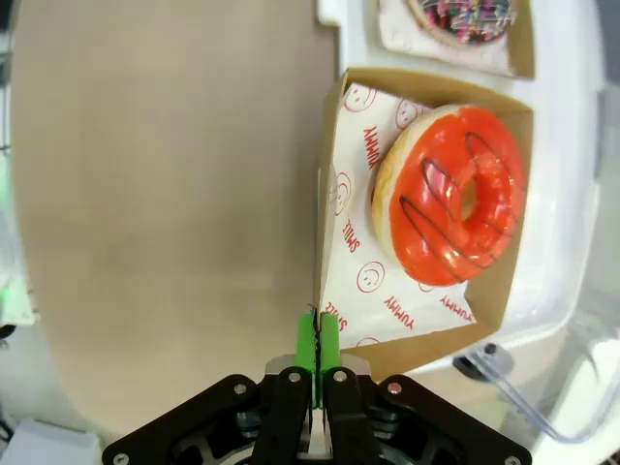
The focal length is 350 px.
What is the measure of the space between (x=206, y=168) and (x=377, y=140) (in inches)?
5.46

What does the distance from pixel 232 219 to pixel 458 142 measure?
6.74 inches

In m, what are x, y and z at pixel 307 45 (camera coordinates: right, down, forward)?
(-0.002, -0.141, 0.226)

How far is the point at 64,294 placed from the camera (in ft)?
0.818

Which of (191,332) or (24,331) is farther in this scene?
(24,331)

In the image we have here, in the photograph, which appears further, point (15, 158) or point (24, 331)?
point (24, 331)

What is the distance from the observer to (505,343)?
31.4 cm

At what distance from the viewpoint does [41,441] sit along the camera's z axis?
1.098 metres

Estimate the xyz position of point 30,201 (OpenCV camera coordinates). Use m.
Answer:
(-0.231, -0.032, 0.222)

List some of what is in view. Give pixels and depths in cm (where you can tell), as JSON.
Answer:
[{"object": "cardboard tray", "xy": [435, 84], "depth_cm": 14.1}, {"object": "box", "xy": [503, 281]}, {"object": "red donut", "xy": [417, 232], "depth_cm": 14.5}]

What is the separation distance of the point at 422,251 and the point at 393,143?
49 millimetres

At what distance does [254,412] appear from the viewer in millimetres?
94

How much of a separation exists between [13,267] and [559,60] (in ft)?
2.269

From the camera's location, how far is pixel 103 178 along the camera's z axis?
229mm

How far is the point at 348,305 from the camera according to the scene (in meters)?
0.172

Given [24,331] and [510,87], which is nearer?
[510,87]

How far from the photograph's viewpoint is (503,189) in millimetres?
148

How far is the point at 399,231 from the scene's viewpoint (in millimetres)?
146
